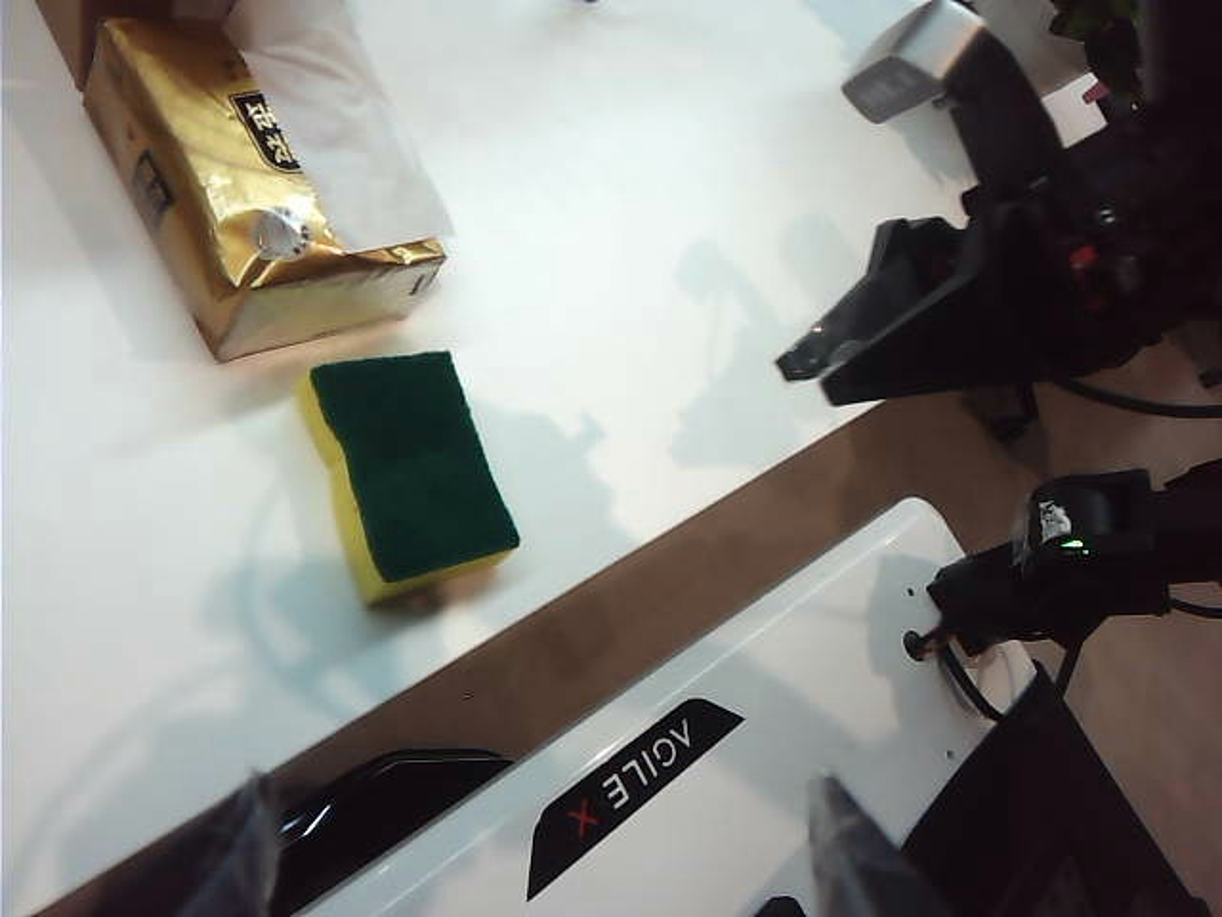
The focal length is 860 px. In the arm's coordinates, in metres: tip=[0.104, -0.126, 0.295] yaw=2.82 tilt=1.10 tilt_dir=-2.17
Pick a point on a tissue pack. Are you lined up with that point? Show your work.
Tissue pack: pixel (239, 182)
Spot straight below the gripper: (212, 908)
Gap right in the picture ~ -0.062 m (as if seen from straight overhead; perspective puts the point's pixel right of the landing spot)
Gap up in the picture ~ 0.261 m
Picture right, in the arm's axes = (cos(yaw), sin(yaw)) = (cos(2.82), sin(2.82)) = (-0.949, 0.316)
Picture up, in the arm's axes = (-sin(yaw), cos(yaw)) = (-0.316, -0.949)
Move = gap right * picture right + gap up * picture up = -0.062 * (-0.949, 0.316) + 0.261 * (-0.316, -0.949) = (-0.024, -0.267) m
Target = tip + move = (0.104, -0.126) + (-0.024, -0.267) = (0.080, -0.393) m
Length of the move = sqrt((-0.024)**2 + (-0.267)**2) = 0.268 m
Lined up (within 0.02 m)? 0.268 >= 0.02, so no
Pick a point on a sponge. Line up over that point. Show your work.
Sponge: pixel (411, 472)
Spot straight below the gripper: (212, 908)
Gap right in the picture ~ 0.037 m
Gap up in the picture ~ 0.175 m
Picture right, in the arm's axes = (cos(yaw), sin(yaw)) = (cos(2.82), sin(2.82)) = (-0.949, 0.316)
Picture up, in the arm's axes = (-sin(yaw), cos(yaw)) = (-0.316, -0.949)
Move = gap right * picture right + gap up * picture up = 0.037 * (-0.949, 0.316) + 0.175 * (-0.316, -0.949) = (-0.090, -0.154) m
Target = tip + move = (0.104, -0.126) + (-0.090, -0.154) = (0.014, -0.280) m
Length of the move = sqrt((-0.090)**2 + (-0.154)**2) = 0.178 m
Lined up before moving (within 0.02 m)? 0.178 >= 0.02, so no
